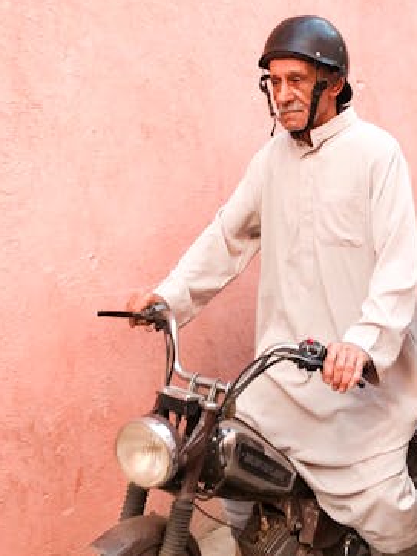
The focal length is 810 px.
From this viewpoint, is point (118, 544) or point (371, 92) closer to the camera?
point (118, 544)

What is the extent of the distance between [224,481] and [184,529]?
0.55 ft

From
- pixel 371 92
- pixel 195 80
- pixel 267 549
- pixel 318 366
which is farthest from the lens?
pixel 371 92

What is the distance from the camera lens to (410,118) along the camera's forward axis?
4.34 meters

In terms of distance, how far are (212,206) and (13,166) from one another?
0.90 meters

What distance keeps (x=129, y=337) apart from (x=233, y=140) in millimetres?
909

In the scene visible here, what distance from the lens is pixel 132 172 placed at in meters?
2.89

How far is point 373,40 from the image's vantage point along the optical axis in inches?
158

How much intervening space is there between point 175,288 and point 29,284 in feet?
1.53

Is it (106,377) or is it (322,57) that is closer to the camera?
(322,57)

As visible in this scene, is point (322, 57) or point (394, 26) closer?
point (322, 57)

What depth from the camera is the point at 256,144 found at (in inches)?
132

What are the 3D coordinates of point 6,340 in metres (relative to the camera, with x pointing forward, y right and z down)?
(2.60, -0.63, 0.20)

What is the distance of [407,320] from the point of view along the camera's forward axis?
233 centimetres

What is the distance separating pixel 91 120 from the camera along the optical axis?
2725 mm

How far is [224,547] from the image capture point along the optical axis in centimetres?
343

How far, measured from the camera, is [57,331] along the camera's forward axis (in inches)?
108

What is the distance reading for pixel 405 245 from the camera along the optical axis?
7.82ft

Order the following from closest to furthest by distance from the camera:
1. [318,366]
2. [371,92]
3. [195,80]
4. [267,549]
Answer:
[318,366], [267,549], [195,80], [371,92]

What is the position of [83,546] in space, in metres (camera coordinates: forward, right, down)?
(2.97, -0.44, 0.96)

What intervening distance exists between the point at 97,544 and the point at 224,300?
1388 millimetres

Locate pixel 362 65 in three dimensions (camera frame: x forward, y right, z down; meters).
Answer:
(3.99, 0.78, -1.08)

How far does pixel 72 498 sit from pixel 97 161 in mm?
1180
